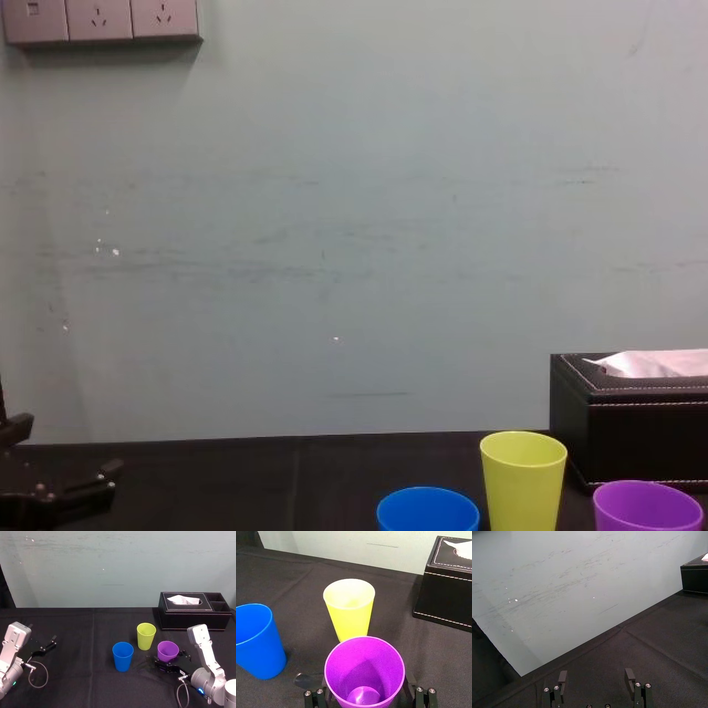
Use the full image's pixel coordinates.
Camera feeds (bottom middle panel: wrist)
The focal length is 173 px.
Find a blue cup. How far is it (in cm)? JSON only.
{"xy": [248, 640], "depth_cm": 16.0}
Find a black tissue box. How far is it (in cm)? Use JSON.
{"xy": [460, 587], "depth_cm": 22.8}
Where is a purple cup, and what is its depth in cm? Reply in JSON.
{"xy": [363, 670], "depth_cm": 18.1}
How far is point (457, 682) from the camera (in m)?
0.210
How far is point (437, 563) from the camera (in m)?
0.230
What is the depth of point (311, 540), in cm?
76.9
